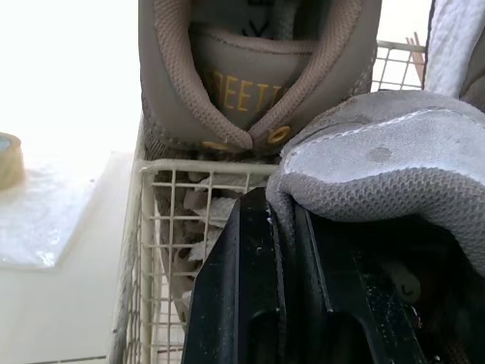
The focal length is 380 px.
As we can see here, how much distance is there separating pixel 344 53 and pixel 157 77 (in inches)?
2.23

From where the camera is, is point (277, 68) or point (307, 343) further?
point (277, 68)

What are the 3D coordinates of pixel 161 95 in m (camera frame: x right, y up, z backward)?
(-0.025, 0.027, -0.119)

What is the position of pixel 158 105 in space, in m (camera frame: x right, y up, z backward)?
(-0.027, 0.025, -0.124)

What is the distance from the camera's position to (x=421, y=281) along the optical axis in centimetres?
7.3

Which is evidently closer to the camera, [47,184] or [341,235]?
[341,235]

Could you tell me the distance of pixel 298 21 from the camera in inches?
4.85

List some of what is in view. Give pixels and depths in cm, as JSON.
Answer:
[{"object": "pinched collar", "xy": [387, 182], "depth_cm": 6.1}]

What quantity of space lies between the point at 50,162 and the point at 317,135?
51.0 centimetres

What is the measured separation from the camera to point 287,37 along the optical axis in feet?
0.41

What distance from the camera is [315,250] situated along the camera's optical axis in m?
0.06

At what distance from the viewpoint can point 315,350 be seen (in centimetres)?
6.1

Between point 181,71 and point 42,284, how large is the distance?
11.12 inches

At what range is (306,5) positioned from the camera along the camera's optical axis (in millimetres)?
119

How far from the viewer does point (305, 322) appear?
63 millimetres

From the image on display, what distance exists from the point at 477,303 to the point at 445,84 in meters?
0.15

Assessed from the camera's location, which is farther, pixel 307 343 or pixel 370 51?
pixel 370 51

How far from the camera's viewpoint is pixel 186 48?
0.372 feet
